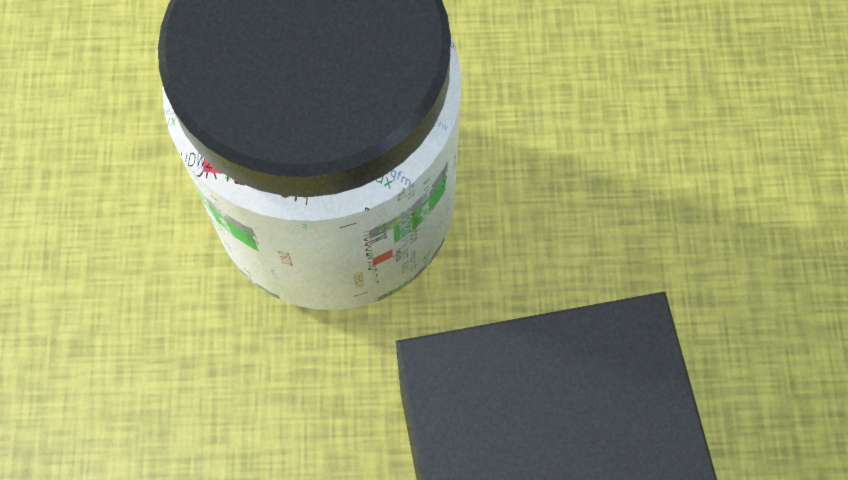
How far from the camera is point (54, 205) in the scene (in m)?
0.338

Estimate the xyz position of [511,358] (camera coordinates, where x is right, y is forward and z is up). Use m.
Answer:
(0.020, 0.263, -0.027)

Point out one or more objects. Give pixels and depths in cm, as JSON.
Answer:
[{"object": "jar", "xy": [317, 137], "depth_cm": 24.1}]

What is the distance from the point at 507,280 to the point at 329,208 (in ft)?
0.290

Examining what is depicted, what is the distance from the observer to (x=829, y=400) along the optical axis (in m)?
0.317

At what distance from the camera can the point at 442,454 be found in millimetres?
255

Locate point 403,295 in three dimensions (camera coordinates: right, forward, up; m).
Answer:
(-0.006, 0.328, -0.016)

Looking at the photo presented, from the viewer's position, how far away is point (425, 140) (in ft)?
0.850

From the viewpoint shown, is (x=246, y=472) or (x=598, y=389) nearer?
(x=598, y=389)

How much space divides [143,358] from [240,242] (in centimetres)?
5.7

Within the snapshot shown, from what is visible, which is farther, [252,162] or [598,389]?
[598,389]

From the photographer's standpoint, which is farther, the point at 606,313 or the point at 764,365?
the point at 764,365

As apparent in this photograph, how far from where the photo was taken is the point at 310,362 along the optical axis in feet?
1.053

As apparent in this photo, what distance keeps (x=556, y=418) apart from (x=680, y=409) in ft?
0.092

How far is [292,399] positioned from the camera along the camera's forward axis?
317mm

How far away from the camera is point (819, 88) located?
350 mm

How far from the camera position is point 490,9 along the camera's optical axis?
0.360m

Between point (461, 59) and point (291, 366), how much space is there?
108 millimetres
